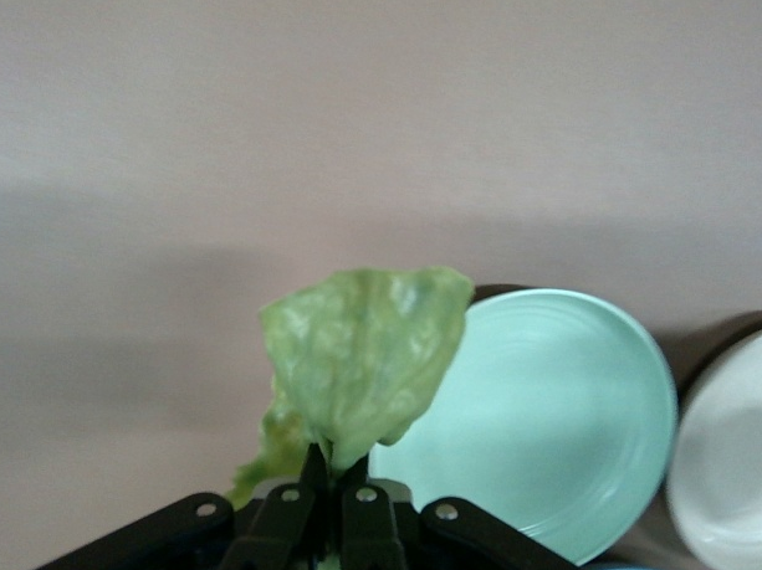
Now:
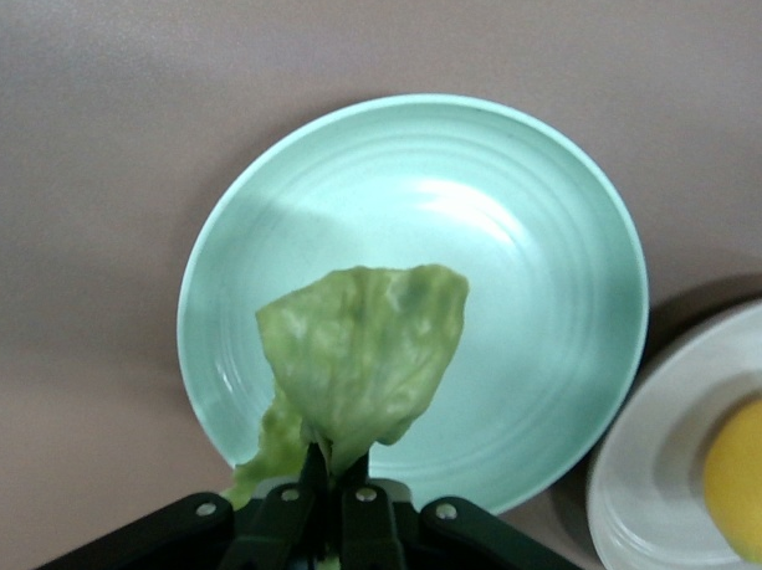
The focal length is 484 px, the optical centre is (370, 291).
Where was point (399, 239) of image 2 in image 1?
[511, 380]
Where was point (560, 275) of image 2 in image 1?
[622, 368]
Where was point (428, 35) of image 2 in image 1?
[492, 250]
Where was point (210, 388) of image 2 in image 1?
hidden
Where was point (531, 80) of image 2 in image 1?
[563, 253]
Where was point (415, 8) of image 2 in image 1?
[480, 238]
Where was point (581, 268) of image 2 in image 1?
[635, 361]
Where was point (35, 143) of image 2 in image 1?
[265, 393]
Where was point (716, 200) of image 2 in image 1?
[708, 282]
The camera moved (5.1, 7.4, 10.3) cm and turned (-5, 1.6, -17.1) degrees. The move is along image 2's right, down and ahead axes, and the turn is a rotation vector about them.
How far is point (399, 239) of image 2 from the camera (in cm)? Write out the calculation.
In image 1: (511, 380)
Lens distortion: small
Without the rotation = (511, 380) rotated by (5, -1.6, 17.1) degrees = (469, 372)
Shift in y = 372 - 239 = 133 px
Pixels from centre = 372 - 291 = 81 px
Depth = (focal length * move down - pixels from centre * move ahead) / shift = (484 * 7.4 - 81 * 10.3) / 133 = (3581.6 - 834.3) / 133 = 2747.3 / 133 = 20.7 cm
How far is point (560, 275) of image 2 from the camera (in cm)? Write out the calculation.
In image 1: (622, 368)
Lens distortion: small
Without the rotation = (622, 368) rotated by (5, -1.6, 17.1) degrees = (575, 391)
Shift in y = 391 - 275 = 116 px
Pixels from centre = 391 - 291 = 100 px
Depth = (focal length * move down - pixels from centre * move ahead) / shift = (484 * 7.4 - 100 * 10.3) / 116 = (3581.6 - 1030) / 116 = 2551.6 / 116 = 22.0 cm
